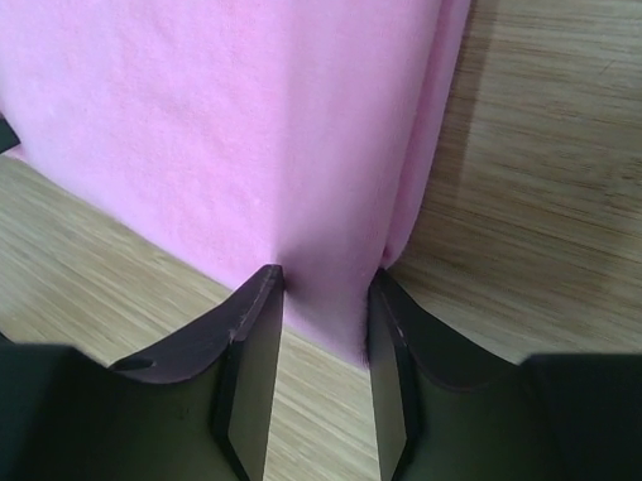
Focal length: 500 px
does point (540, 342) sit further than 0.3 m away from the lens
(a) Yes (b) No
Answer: (b)
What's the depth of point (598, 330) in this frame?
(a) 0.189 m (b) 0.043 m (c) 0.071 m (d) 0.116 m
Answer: (d)
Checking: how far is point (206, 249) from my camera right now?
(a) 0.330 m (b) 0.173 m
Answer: (b)
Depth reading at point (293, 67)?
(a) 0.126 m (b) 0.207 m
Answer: (a)
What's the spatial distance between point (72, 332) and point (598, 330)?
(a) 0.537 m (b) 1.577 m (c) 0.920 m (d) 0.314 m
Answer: (d)
